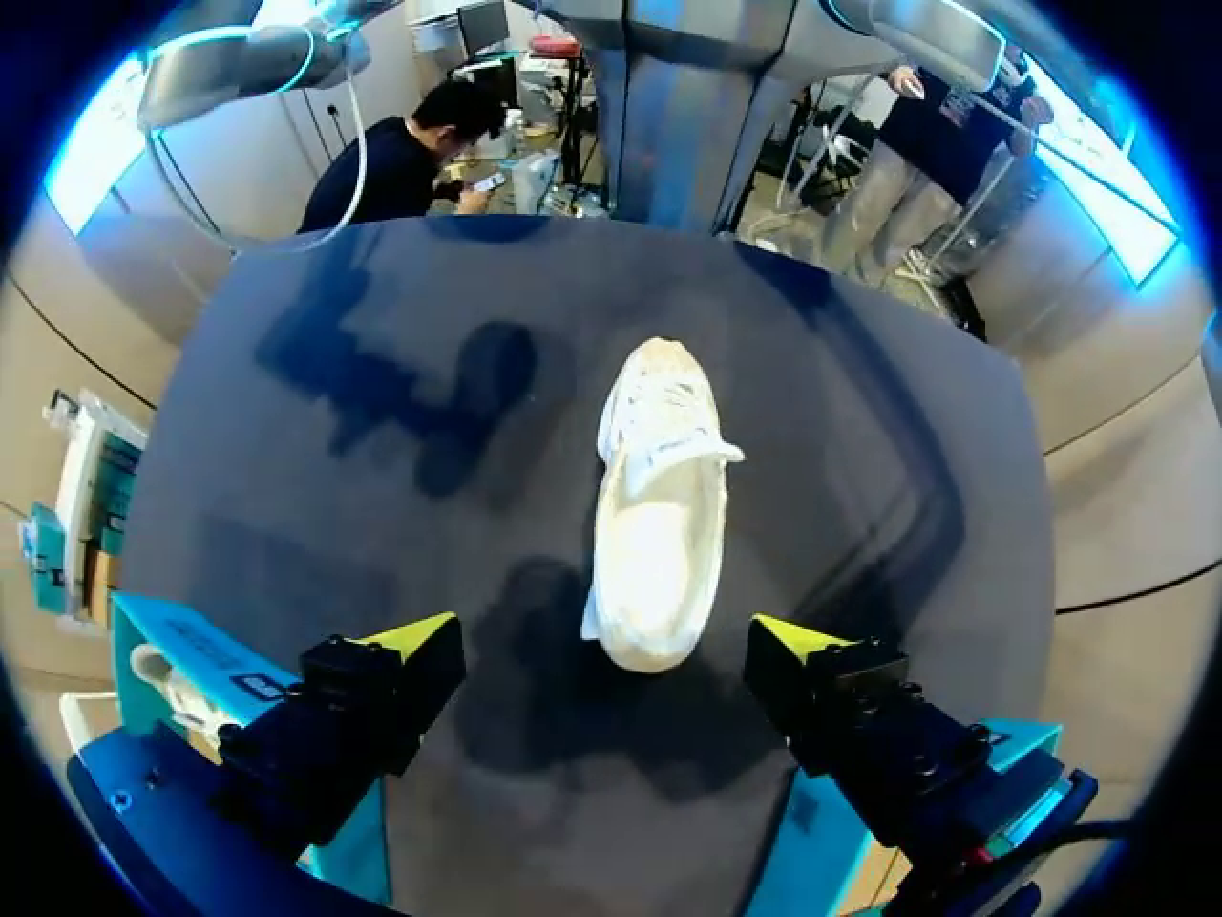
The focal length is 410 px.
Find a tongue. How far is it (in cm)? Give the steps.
Location: (646, 467)
Edges: (624, 478), (725, 443)
Apparent size = sqrt((725 - 624)^2 + (478 - 443)^2) = 107 px
Physical size: about 6.4 cm
Distance from the camera = focal length * physical size / apparent size = 410 * 6.4 / 107 = 24.5 cm
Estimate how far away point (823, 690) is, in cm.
6.4
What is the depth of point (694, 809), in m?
0.276
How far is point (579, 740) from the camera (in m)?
0.299
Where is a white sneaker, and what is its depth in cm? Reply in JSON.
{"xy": [659, 524], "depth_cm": 27.7}
